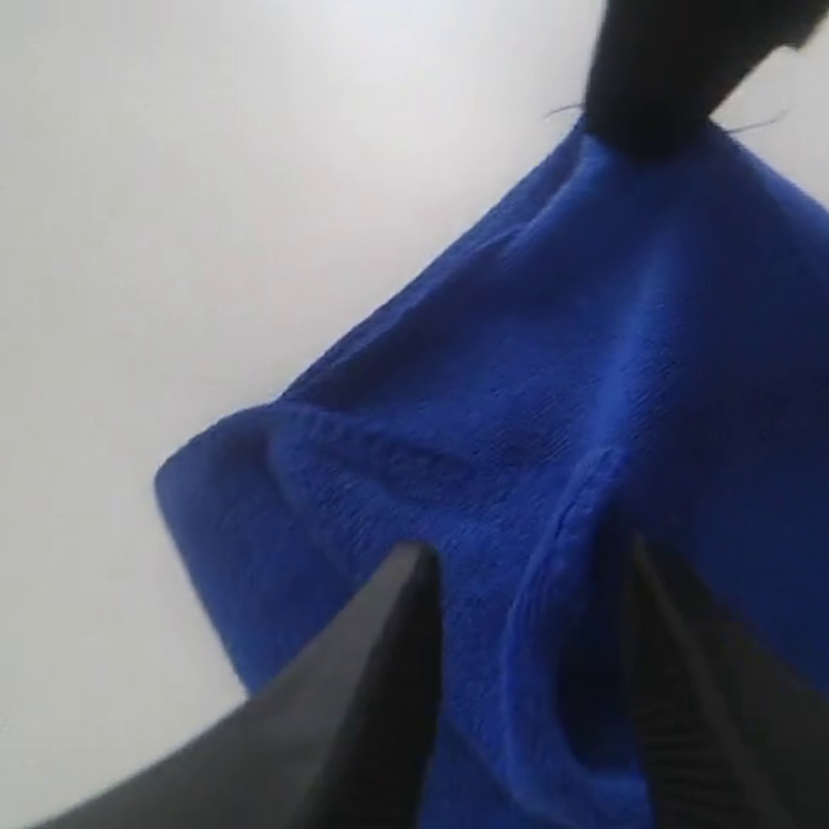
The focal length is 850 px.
**Robot, how far forward along the gripper's pointing direction is the blue towel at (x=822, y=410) from your fingertips? Use cm.**
8.3 cm

**Sideways adjustment for the blue towel? Use cm.**
6.9 cm to the right

